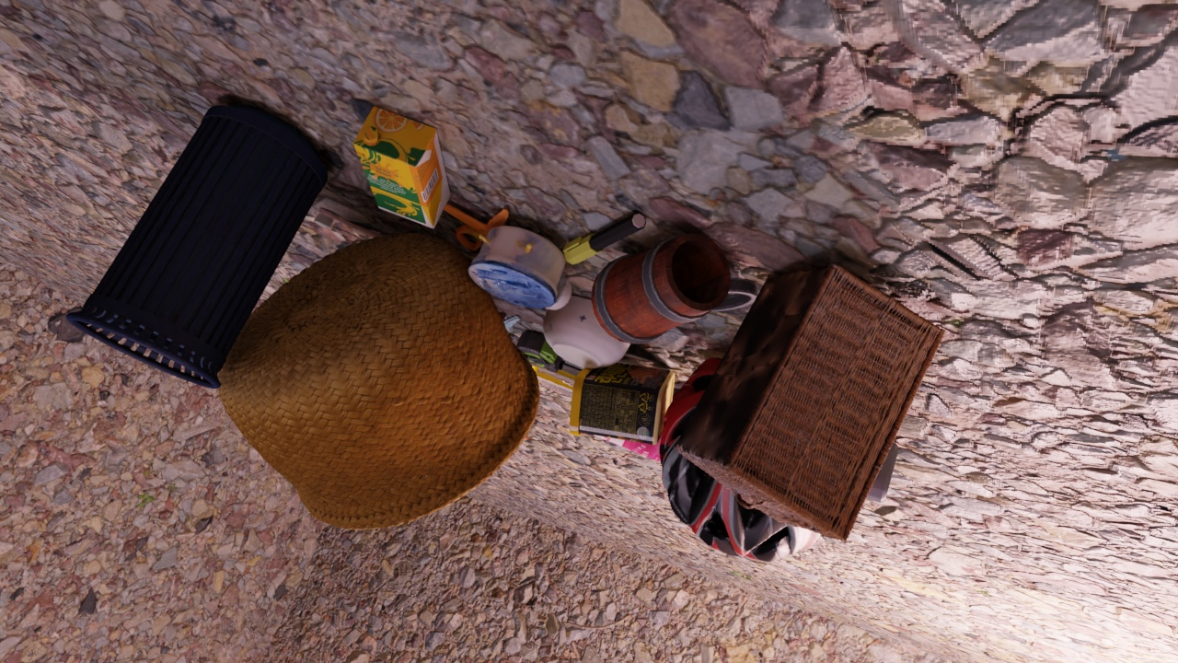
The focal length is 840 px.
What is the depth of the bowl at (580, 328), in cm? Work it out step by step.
Edges: (557, 309), (607, 366)
Real size ≈ 8.6 cm
Apparent size = √((607 - 557)² + (366 - 309)²) = 76 px
Depth = focal length × real size / apparent size = 840 × 8.6 / 76 = 95.1 cm
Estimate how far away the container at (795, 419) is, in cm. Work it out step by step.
Edges: (863, 281), (751, 506)
Real size ≈ 20.1 cm
Apparent size = √((863 - 751)² + (506 - 281)²) = 251 px
Depth = focal length × real size / apparent size = 840 × 20.1 / 251 = 67.3 cm
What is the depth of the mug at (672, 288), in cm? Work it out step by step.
Edges: (593, 315), (728, 262)
Real size ≈ 12.8 cm
Apparent size = √((728 - 593)² + (315 - 262)²) = 145 px
Depth = focal length × real size / apparent size = 840 × 12.8 / 145 = 74.2 cm
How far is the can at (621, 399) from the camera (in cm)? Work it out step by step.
Edges: (573, 388), (670, 403)
Real size ≈ 11.7 cm
Apparent size = √((670 - 573)² + (403 - 388)²) = 98 px
Depth = focal length × real size / apparent size = 840 × 11.7 / 98 = 100.3 cm
